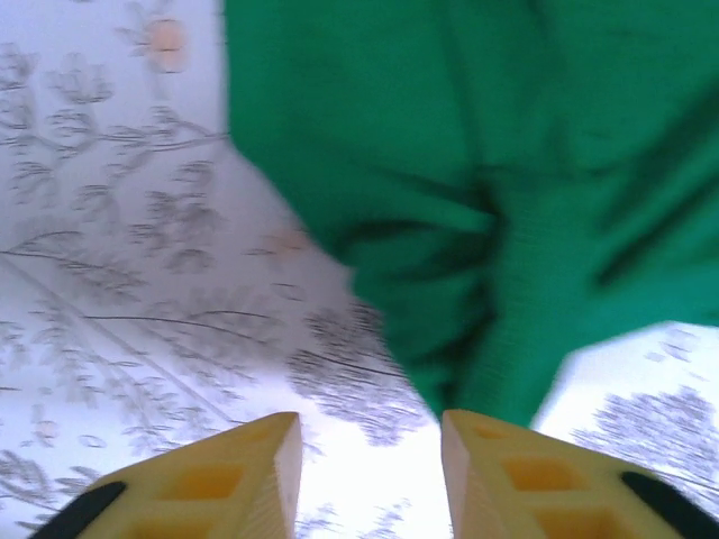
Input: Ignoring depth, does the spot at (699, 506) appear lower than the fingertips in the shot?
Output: yes
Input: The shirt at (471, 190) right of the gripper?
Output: yes
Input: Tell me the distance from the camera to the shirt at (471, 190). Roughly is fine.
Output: 5 inches
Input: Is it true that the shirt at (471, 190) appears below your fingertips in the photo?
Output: no
